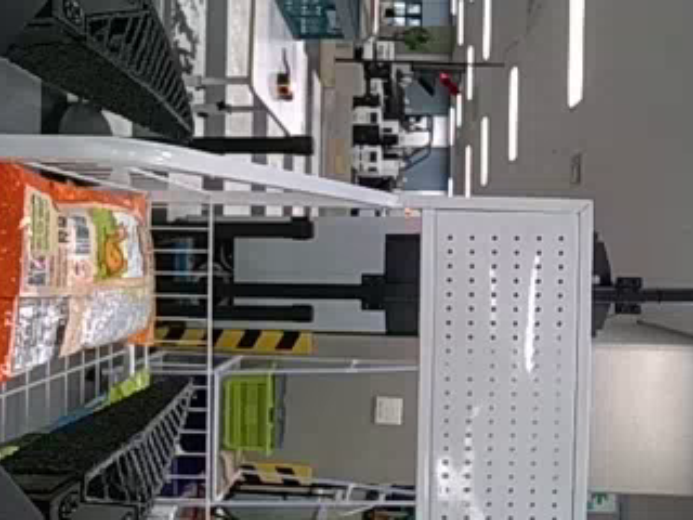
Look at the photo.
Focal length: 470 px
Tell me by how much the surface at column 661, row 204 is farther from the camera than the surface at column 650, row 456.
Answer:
53 cm.
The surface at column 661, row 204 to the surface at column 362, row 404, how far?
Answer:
203 cm.
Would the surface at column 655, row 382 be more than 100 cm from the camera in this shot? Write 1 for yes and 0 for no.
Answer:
1
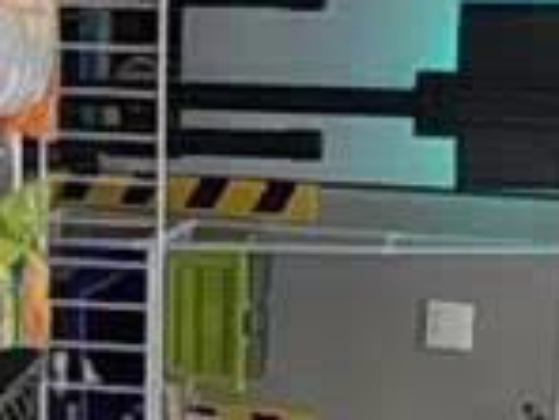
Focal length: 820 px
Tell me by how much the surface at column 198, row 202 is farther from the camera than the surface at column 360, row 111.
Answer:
85 cm.
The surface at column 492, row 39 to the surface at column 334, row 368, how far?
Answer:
117 cm.
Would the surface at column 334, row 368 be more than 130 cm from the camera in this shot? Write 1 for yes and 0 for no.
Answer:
1
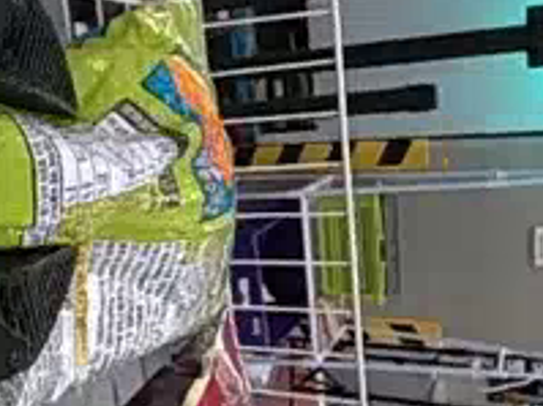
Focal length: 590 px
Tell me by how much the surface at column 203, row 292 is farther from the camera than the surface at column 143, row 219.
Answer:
5 cm.
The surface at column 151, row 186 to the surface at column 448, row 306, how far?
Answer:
195 cm.
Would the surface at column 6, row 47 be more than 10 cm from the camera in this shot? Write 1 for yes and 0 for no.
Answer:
1
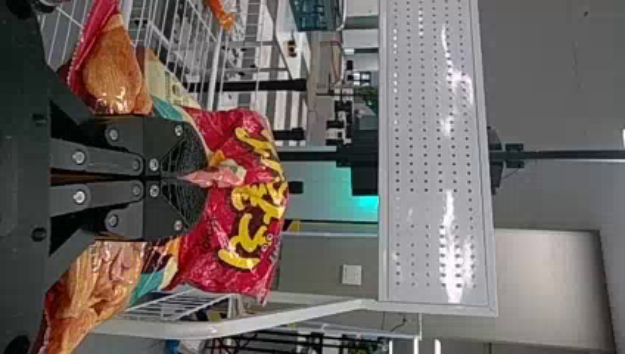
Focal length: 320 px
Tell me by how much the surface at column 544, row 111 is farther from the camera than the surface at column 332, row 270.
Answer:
44 cm.
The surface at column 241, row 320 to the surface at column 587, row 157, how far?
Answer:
165 cm.
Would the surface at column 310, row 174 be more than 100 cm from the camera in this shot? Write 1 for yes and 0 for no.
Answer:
1
